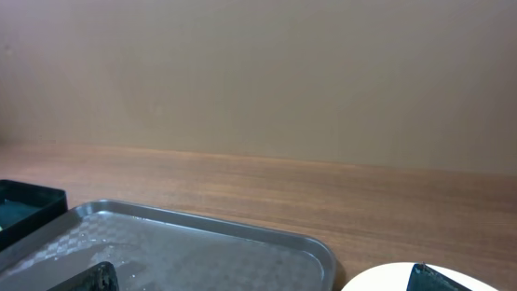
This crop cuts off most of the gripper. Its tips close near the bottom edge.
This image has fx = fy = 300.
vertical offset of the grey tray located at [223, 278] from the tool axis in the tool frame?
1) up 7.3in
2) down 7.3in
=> 2
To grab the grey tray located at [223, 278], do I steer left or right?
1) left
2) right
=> 1
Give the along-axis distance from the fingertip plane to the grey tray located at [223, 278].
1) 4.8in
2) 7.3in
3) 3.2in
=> 2
